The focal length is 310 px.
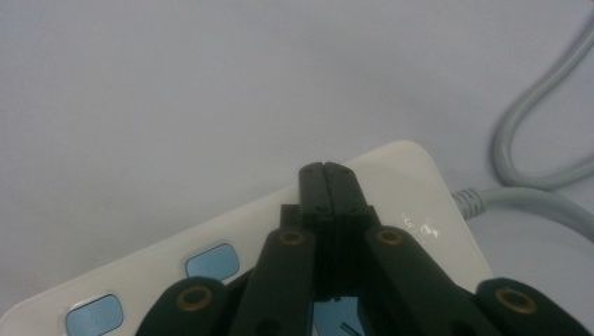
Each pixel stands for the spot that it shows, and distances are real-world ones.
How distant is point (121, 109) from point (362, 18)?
0.445ft

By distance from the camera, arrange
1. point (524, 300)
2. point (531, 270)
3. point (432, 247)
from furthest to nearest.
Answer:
point (531, 270)
point (432, 247)
point (524, 300)

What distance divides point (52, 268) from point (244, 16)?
15.3 cm

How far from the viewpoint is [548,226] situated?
14.8cm

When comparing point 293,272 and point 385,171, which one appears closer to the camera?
point 293,272

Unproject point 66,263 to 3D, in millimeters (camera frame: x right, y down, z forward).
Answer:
(-102, 43, 134)

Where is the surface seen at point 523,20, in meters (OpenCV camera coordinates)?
(0.130, -0.085, 0.173)

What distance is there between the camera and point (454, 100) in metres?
0.161

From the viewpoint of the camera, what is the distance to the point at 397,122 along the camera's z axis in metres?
0.156

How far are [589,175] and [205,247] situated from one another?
186mm

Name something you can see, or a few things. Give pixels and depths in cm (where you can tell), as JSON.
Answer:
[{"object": "cable", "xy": [505, 136]}, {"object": "strip", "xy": [420, 210], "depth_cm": 11.7}]

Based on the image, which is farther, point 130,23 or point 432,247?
point 130,23

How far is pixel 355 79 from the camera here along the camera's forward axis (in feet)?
0.526

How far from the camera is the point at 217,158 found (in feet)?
0.484

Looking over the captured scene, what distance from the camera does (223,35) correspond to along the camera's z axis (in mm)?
162

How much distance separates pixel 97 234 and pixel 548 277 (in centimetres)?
21.1

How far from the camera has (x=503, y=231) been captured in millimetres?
147

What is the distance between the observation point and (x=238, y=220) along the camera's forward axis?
0.113 m
